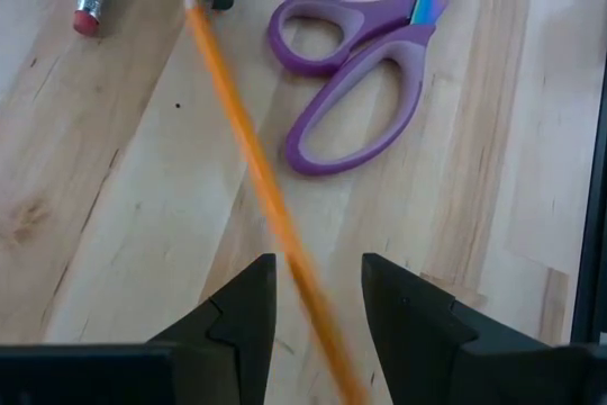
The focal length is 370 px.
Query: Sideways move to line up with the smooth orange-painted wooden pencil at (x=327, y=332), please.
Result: Right: 0.6 centimetres
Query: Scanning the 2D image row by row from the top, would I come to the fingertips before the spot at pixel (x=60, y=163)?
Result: No
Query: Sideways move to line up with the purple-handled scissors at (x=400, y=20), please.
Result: Right: 4.3 centimetres
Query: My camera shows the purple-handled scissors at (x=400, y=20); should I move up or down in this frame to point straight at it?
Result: Up
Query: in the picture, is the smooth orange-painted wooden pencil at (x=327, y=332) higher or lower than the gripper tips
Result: Lower
